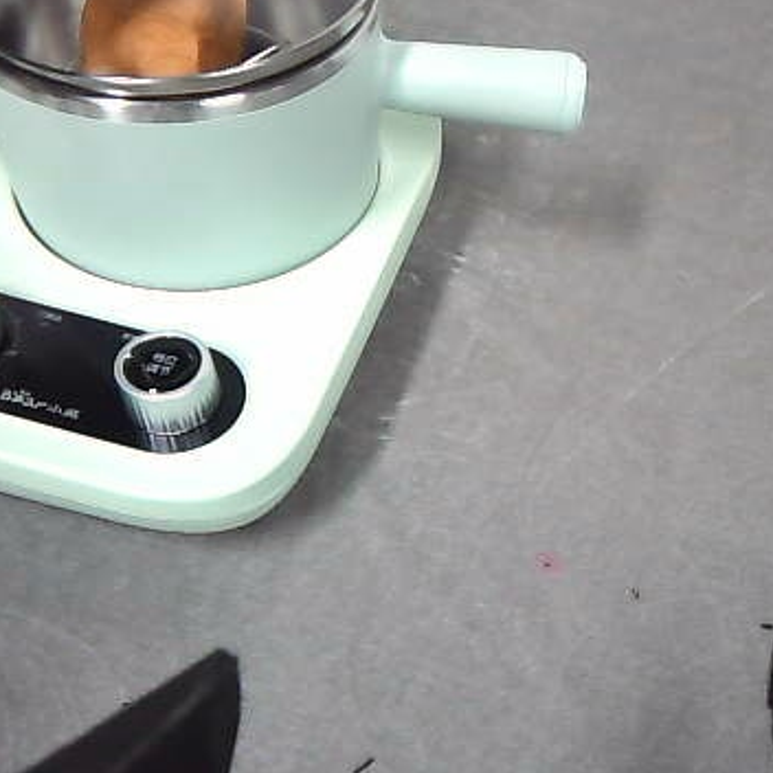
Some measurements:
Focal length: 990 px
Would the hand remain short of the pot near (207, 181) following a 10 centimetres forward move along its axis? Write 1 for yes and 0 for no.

1

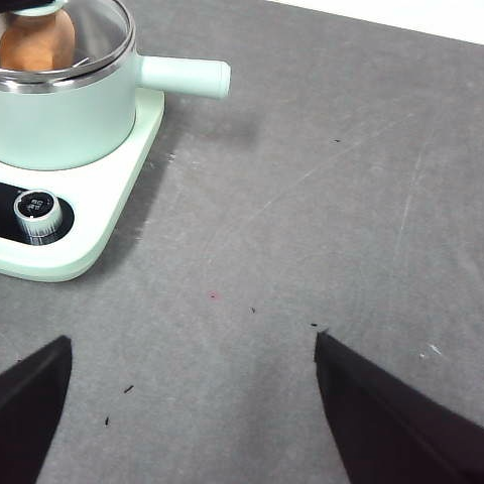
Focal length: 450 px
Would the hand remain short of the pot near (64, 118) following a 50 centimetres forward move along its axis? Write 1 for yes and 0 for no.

0

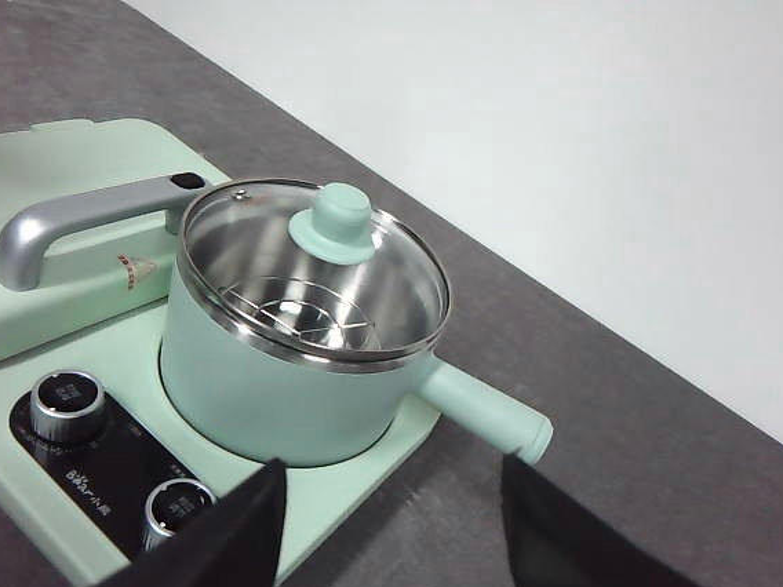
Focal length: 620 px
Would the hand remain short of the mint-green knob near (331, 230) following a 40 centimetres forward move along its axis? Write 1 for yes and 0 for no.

0

